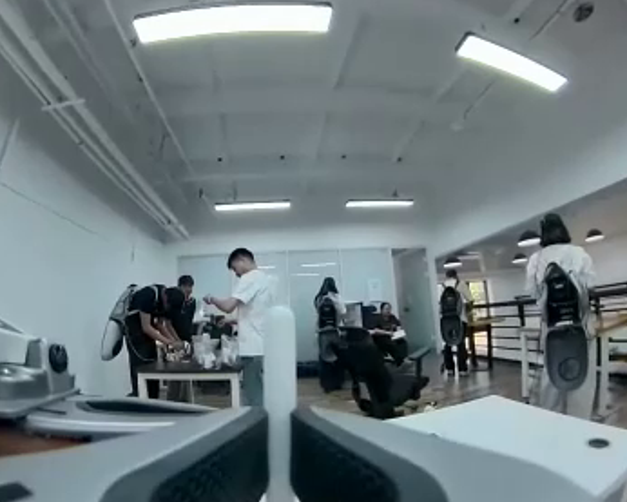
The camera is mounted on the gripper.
Prompt: Work out whether pixel 95,245 or pixel 388,193 is the more distant one.
A) pixel 388,193
B) pixel 95,245
Response: A

Prompt: Can you tell how far pixel 370,167 is from the camera?
A) 10.68 m
B) 4.89 m
Response: B

Prompt: the depth at pixel 276,48?
A) 2.56 m
B) 4.06 m
C) 6.44 m
D) 1.61 m
Response: A

Prompt: distance camera pixel 412,194
A) 9.50 m
B) 5.81 m
Response: B

Prompt: Need depth of pixel 332,156 from the camera.
A) 11.83 m
B) 7.42 m
C) 18.85 m
D) 4.66 m
Response: D

Prompt: Say the depth of pixel 303,319.
A) 3.11 m
B) 1.95 m
C) 4.95 m
D) 7.87 m
Response: C

